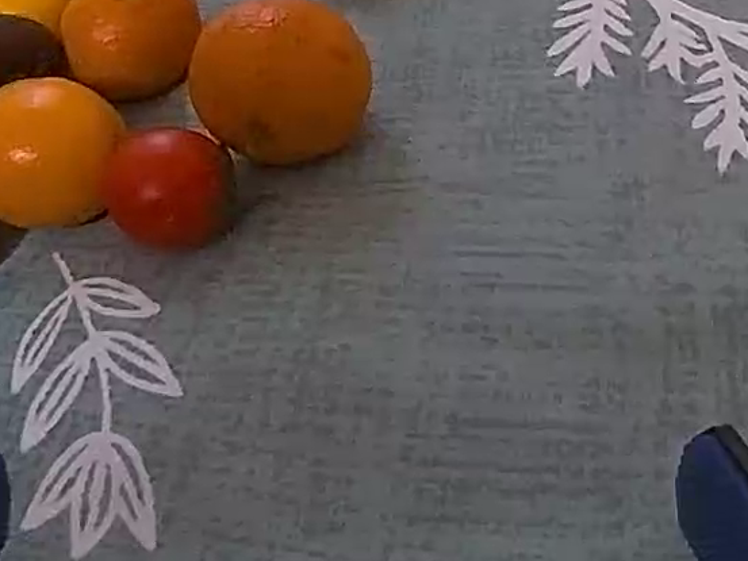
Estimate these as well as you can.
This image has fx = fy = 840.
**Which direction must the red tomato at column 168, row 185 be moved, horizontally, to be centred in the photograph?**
Right.

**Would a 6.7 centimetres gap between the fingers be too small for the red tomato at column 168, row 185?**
No.

